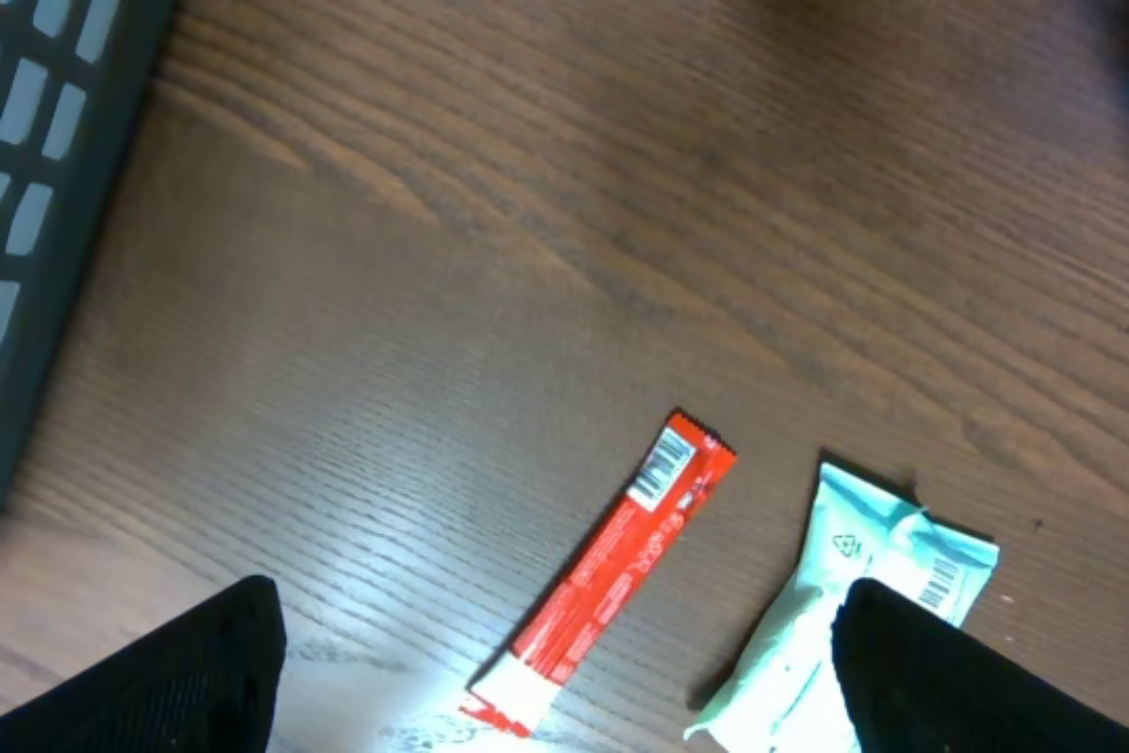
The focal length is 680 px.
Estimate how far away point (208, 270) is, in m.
0.289
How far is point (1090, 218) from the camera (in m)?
0.287
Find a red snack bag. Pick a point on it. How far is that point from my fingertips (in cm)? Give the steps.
Where the fingertips would meet: at (545, 618), depth: about 9.5 cm
Red snack bag: at (688, 461), depth: about 28.4 cm
Forward = object depth - fingertip depth = 28.4 - 9.5 = 18.9 cm
Right of the fingertips: about 5.8 cm
Down from the fingertips: about 0.1 cm
Distance = sqrt(forward^2 + right^2 + down^2) = sqrt(18.9^2 + 5.8^2 + 0.1^2) = 19.8 cm
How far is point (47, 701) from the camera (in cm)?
6.0
